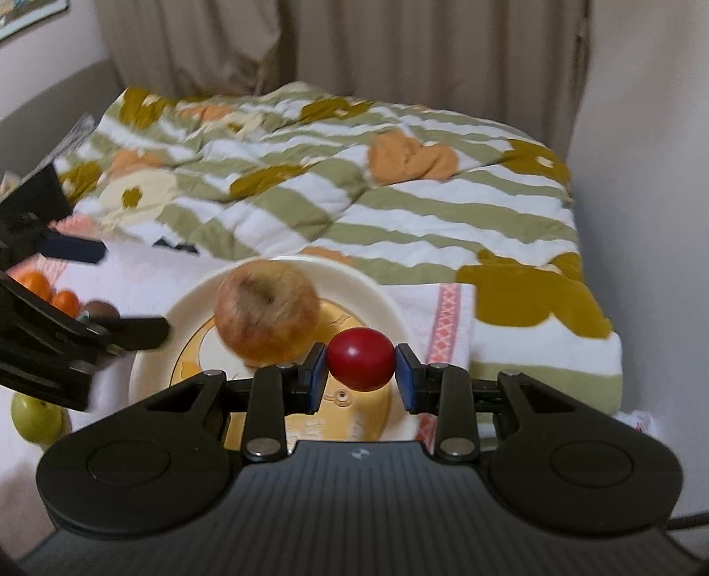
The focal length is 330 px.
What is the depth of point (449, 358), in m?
0.23
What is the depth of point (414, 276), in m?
0.46
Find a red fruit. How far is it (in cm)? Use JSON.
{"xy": [361, 359], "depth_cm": 13.1}
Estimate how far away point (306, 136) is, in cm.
87.3
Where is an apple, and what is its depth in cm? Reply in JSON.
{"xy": [265, 310], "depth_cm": 19.0}
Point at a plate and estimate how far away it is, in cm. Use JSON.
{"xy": [380, 301], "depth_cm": 23.1}
